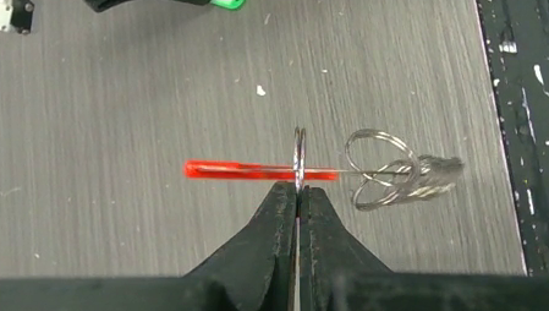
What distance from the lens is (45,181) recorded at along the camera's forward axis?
23.39 inches

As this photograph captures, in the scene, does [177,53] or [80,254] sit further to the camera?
[80,254]

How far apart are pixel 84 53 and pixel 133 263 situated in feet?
0.762

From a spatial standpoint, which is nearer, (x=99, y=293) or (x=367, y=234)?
(x=99, y=293)

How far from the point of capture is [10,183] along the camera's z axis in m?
0.624

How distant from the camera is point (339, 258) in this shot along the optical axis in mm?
90

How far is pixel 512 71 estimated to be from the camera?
36.6cm

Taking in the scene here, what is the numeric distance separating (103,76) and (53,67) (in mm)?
80

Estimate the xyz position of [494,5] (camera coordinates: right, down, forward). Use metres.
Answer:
(0.162, -0.110, 0.374)

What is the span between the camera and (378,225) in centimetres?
40.9

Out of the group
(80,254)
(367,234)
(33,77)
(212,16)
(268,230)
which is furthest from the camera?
(33,77)

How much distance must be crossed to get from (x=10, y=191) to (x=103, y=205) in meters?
0.147

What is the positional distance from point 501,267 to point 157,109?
34.0 cm

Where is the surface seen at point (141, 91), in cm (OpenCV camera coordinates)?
(-13.3, -6.5, 53.6)

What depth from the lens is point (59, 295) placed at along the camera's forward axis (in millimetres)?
35

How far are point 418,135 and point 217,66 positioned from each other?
200 mm

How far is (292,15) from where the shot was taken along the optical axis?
45.6cm

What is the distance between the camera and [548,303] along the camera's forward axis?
0.108 ft

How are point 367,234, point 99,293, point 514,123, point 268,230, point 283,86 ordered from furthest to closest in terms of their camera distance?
point 283,86 > point 367,234 > point 514,123 > point 268,230 > point 99,293

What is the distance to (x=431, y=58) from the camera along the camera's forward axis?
0.396m

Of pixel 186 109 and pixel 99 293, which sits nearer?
pixel 99 293

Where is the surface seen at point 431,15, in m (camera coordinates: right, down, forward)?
(0.121, -0.108, 0.398)

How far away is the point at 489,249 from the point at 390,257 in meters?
0.073
